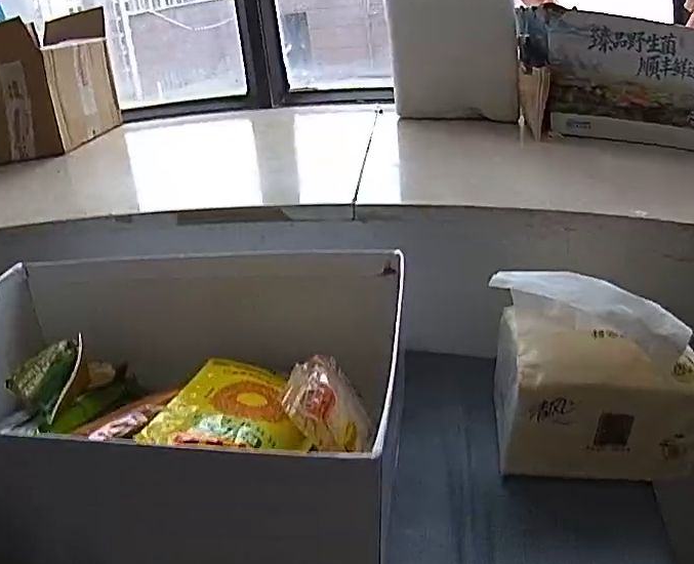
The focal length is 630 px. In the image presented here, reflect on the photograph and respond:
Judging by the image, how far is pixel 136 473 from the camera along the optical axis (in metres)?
0.24

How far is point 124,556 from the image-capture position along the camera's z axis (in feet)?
0.87

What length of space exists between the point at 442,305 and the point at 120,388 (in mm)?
259

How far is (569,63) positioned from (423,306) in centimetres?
40.0

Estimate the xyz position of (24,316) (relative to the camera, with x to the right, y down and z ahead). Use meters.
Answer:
(-0.246, 0.020, 0.440)

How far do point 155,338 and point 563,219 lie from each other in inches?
12.65

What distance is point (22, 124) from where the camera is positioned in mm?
801

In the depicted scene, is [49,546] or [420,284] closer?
[49,546]

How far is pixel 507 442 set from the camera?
0.38m

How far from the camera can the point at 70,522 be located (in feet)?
0.85

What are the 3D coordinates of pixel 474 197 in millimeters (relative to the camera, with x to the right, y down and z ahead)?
(101, -68, 491)

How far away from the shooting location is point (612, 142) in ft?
2.34

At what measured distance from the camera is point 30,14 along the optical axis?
947 mm

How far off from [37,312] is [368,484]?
0.34m

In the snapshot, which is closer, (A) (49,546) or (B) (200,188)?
(A) (49,546)

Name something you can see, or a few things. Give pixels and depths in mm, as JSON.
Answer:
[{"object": "white cardboard box", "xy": [137, 510], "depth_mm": 248}]

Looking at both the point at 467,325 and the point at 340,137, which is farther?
the point at 340,137

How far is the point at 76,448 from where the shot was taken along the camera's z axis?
237 millimetres
